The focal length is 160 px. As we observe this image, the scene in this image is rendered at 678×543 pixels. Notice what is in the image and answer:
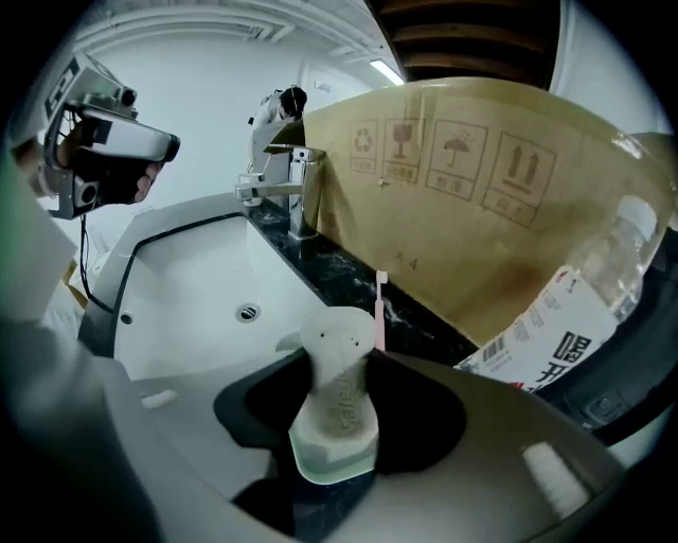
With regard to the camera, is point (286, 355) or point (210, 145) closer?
point (286, 355)

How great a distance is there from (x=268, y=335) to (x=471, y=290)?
351 mm

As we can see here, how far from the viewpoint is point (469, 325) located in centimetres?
17.6

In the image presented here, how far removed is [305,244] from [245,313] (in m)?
0.213

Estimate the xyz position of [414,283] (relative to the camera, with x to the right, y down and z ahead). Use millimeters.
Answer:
(112, 20, 225)

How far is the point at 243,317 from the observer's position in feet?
1.058

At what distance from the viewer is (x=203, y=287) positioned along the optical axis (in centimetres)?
32.4

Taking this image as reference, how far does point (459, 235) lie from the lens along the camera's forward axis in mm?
145

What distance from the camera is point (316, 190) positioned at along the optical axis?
0.902 ft

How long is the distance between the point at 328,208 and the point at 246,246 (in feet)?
0.929

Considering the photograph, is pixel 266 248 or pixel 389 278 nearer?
pixel 389 278

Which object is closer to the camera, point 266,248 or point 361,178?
point 361,178

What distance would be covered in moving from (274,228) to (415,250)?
30.2cm

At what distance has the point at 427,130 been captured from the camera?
11.5 centimetres

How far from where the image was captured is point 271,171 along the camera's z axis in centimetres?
66.0

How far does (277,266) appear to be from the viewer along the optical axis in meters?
0.303

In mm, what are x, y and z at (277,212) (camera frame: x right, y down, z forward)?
(-176, -164, 421)
